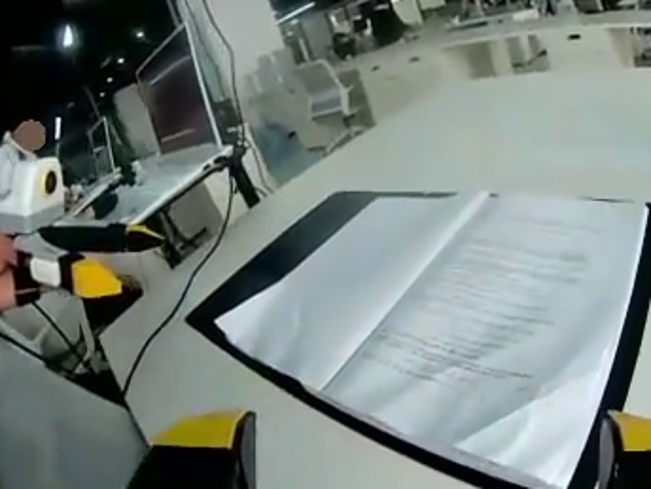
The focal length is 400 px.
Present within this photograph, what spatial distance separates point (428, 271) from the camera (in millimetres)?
356

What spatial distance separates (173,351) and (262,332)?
13.8cm

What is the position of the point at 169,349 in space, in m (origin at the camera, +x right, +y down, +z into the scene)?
(-0.197, 0.125, 0.455)

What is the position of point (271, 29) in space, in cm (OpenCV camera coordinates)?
(-78.2, -259.2, 438.9)

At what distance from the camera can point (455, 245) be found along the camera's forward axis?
0.37 m

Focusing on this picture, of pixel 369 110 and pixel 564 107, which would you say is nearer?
pixel 564 107

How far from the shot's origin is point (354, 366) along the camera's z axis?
29.5 cm

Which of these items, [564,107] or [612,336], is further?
[564,107]

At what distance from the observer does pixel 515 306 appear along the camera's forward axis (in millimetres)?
272

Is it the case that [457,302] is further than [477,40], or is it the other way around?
[477,40]

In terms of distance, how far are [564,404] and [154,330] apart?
1.638 feet

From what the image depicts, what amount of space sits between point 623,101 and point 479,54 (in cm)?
256.9

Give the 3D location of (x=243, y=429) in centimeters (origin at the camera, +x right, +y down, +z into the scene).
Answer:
(-2.1, 4.2, 8.5)

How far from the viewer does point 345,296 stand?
386mm

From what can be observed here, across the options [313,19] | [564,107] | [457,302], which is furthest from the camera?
[313,19]

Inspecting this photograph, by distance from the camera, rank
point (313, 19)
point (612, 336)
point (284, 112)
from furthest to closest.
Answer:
point (313, 19)
point (284, 112)
point (612, 336)

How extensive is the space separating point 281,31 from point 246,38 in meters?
0.56

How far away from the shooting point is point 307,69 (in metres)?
3.39

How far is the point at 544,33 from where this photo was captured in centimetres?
186.8

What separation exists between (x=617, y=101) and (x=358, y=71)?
108.04 inches

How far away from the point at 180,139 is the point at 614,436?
85.1cm

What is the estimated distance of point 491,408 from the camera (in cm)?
20.6

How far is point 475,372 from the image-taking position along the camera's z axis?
0.780 feet
